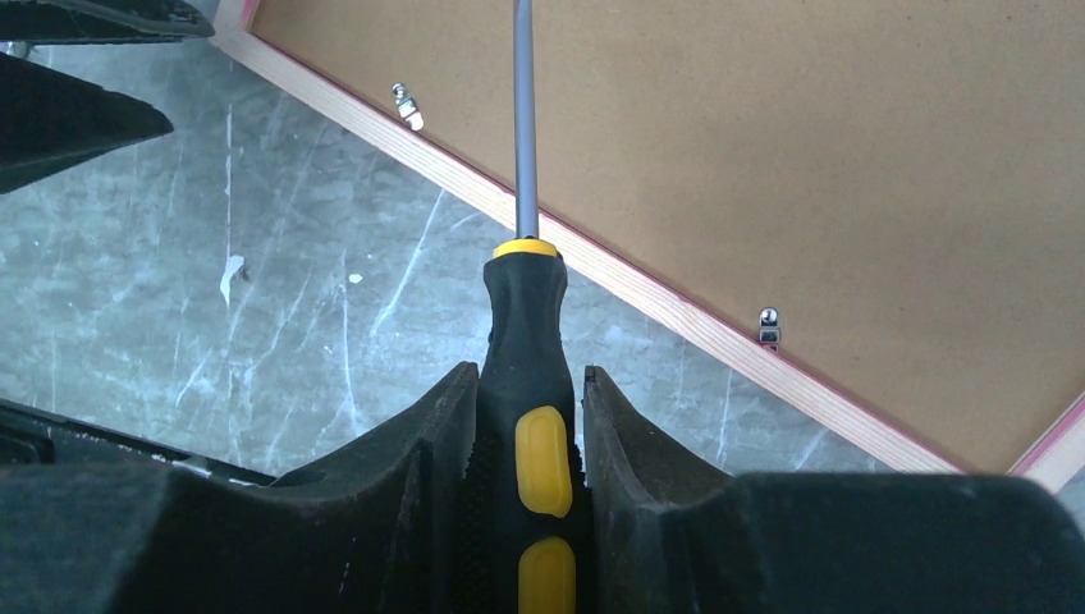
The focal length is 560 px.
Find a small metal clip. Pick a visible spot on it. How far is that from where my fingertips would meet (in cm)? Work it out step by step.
Where the fingertips would meet: at (531, 374), depth ≈ 14.9 cm
Small metal clip: at (404, 102), depth ≈ 26.9 cm
Ahead = object depth - fingertip depth = 26.9 - 14.9 = 12.0 cm
Right of the fingertips ≈ -6.6 cm
Down from the fingertips ≈ -11.7 cm
Straight-line distance = sqrt(ahead^2 + right^2 + down^2) = sqrt(12.0^2 + (-6.6)^2 + (-11.7)^2) = 18.0 cm
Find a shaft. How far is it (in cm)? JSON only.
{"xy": [521, 35], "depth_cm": 17.8}
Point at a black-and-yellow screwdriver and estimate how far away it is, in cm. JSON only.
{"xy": [525, 531], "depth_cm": 9.9}
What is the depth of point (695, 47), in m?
0.233
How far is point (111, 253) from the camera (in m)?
0.343
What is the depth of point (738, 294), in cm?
24.6
